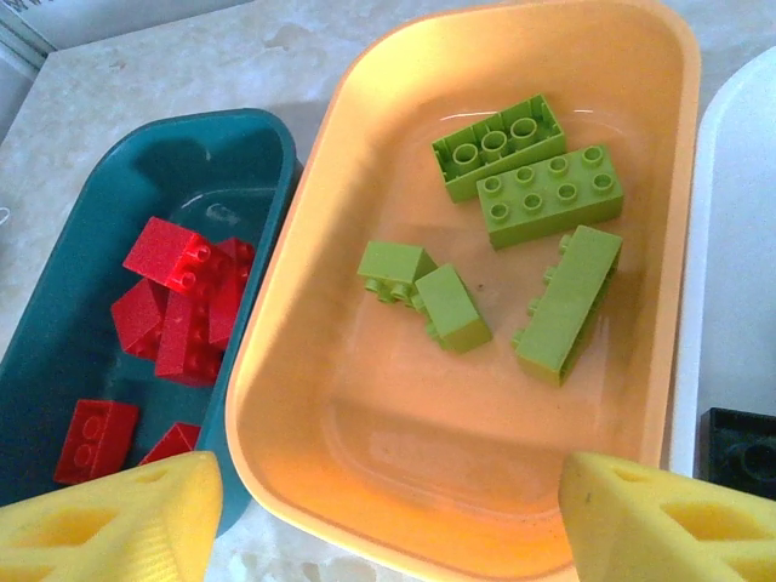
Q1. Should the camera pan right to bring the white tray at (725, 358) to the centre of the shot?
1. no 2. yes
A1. 2

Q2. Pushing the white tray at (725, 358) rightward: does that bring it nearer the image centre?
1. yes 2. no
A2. 2

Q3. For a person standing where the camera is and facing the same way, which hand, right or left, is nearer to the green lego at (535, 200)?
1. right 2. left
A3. 1

